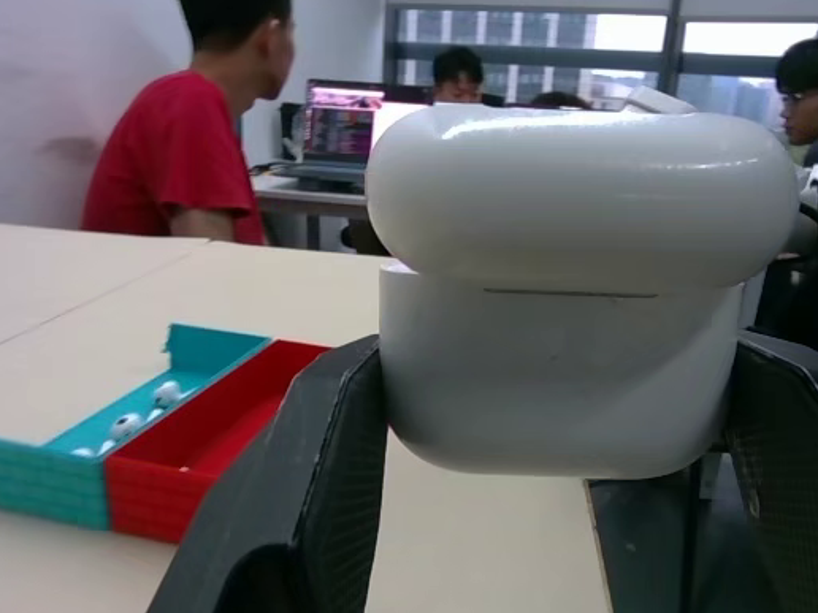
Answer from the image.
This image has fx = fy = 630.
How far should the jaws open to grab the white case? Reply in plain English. The estimated width of the white case is 2 inches.
